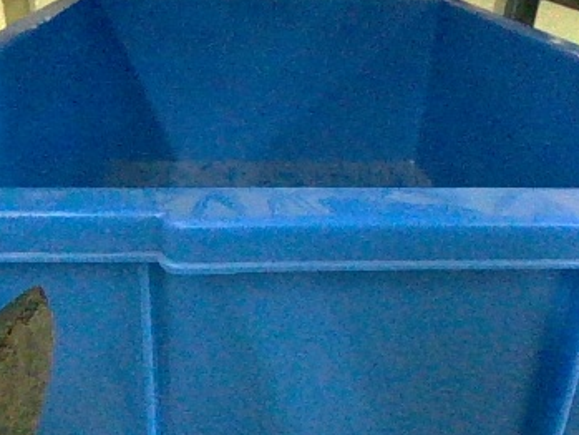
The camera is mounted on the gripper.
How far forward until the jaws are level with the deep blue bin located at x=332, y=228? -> About 2.7 in
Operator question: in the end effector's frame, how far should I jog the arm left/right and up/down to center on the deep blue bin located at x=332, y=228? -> 0.3 in right and 1.3 in down
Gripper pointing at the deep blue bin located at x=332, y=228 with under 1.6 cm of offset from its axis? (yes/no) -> No
